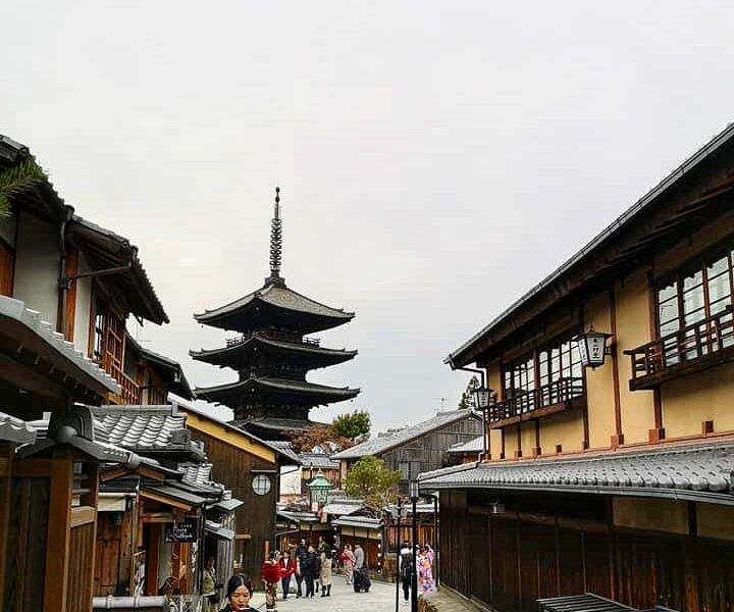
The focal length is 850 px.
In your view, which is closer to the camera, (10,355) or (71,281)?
(10,355)

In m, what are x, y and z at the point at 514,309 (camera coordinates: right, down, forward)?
(2.66, 0.06, 15.45)

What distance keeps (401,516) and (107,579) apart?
2539 cm

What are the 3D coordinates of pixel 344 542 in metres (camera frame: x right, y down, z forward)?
(-1.13, 11.63, 42.09)

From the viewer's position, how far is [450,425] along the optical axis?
54.6 metres

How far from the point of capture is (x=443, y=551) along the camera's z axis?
22.2 m

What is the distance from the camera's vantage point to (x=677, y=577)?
8781 mm

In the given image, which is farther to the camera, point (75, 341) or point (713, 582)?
point (75, 341)

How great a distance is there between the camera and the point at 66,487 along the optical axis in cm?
577

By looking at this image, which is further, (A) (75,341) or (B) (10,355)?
(A) (75,341)

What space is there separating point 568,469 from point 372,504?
3235cm

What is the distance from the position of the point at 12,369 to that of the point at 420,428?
5062 cm

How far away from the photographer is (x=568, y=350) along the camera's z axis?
1427 centimetres

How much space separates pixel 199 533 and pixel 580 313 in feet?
28.8

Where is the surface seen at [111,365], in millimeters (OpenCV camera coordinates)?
(-4623, 1080, 15469)

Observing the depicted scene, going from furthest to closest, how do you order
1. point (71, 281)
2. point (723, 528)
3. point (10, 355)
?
point (71, 281), point (723, 528), point (10, 355)

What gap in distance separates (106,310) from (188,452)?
4.03 m

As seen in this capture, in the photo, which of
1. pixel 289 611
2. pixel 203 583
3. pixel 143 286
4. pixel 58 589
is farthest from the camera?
pixel 289 611

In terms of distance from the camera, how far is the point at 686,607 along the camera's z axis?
28.0 feet

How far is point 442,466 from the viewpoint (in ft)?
174

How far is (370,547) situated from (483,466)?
2034cm

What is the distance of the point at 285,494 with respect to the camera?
54.8 m

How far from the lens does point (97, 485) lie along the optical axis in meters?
7.41
